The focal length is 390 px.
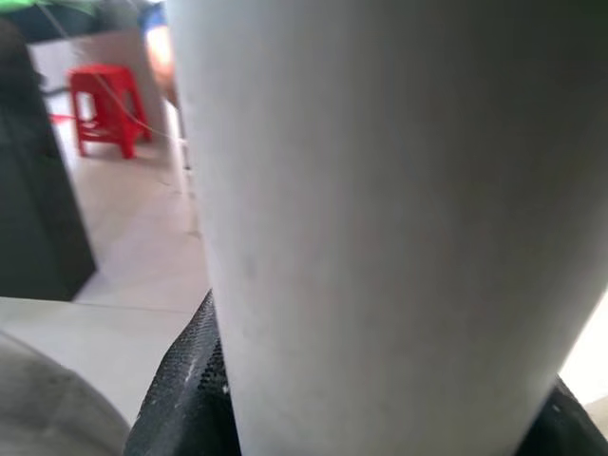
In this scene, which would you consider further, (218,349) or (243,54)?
(218,349)

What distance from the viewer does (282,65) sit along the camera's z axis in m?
0.04

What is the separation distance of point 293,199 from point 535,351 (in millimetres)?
43

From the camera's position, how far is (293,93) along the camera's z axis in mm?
44

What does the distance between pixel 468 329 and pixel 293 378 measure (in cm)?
2.7

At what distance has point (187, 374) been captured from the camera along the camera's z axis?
0.06m

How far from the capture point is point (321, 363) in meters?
0.06

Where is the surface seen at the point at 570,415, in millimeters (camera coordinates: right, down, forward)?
(44, 32, 63)

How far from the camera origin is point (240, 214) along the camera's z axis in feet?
0.17

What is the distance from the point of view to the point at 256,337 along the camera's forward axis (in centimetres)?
5.9

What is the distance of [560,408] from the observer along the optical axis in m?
0.06

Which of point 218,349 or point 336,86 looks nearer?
point 336,86

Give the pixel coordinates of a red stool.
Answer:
(100, 108)

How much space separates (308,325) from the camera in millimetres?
55

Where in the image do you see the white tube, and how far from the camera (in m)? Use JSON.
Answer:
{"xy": [389, 218], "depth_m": 0.047}

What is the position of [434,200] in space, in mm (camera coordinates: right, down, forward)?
(15, -3, 45)
